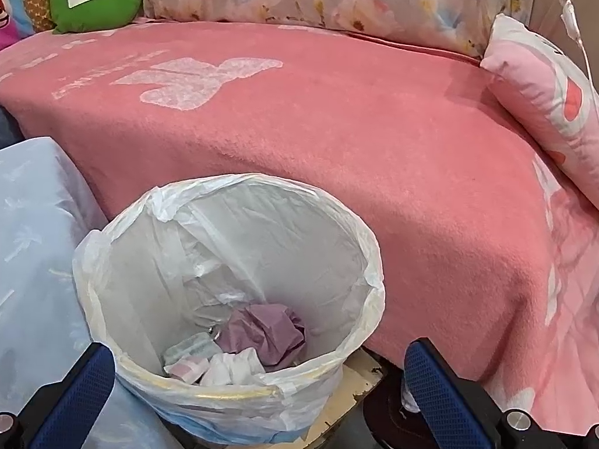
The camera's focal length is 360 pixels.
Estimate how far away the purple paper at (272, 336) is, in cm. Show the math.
Physical size ≈ 9.7 cm
Edge pixels: (230, 318), (301, 349)
Size in pixels = √((301 − 230)² + (349 − 318)²) = 77 px
Distance = focal length × physical size / size in pixels = 360 × 9.7 / 77 = 45.4 cm
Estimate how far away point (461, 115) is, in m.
0.47
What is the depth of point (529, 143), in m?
0.47
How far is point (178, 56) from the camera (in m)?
0.66
